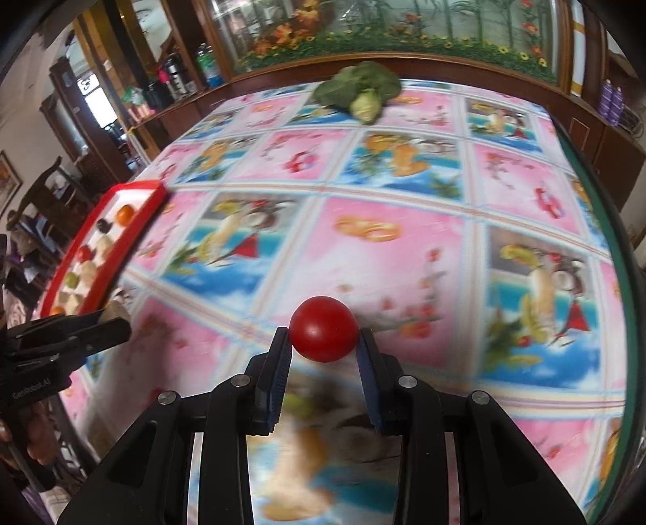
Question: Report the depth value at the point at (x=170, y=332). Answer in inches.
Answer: Roughly 7.0 in.

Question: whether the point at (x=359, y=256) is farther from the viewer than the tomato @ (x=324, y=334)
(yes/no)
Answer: yes

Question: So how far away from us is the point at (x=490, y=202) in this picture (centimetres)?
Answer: About 18.3 cm from the camera.

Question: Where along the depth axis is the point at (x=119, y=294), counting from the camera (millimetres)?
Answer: Around 222 mm.

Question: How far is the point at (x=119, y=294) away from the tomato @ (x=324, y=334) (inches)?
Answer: Around 10.5 in, point to point.

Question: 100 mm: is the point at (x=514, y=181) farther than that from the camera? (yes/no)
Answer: yes

